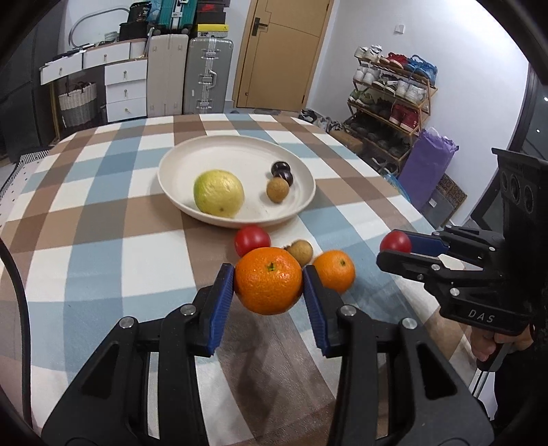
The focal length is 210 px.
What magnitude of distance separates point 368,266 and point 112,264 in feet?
1.006

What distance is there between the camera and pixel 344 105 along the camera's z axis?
233.3cm

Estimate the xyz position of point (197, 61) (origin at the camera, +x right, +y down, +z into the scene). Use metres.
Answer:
(-0.630, -1.359, 1.420)

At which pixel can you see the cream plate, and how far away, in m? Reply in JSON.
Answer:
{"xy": [236, 152], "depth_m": 0.382}

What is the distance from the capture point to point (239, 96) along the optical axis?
2.492 metres

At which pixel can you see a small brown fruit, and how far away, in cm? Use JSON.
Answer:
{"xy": [301, 251], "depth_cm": 21.6}

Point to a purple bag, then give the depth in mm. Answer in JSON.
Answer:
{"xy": [426, 164], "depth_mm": 1244}

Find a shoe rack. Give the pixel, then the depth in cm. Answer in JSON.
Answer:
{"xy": [390, 103], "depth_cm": 151.3}

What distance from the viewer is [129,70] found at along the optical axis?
44.33 inches

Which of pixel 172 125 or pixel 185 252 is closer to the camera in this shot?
pixel 185 252

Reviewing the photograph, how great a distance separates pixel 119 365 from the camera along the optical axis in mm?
41

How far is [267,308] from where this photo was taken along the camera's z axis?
108 mm

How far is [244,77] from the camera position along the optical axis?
2303 millimetres

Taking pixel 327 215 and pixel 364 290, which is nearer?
pixel 364 290

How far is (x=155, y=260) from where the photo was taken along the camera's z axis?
7.71 inches

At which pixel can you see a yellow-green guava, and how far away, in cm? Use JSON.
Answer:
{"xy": [219, 192], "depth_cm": 22.0}

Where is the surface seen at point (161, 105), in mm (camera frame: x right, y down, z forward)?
(-966, -987, 1536)

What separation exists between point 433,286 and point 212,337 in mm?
151

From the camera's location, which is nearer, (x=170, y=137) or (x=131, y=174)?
(x=131, y=174)

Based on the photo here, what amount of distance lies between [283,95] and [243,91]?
62.4 centimetres

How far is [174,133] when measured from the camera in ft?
1.401

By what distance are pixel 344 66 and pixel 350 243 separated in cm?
286.7
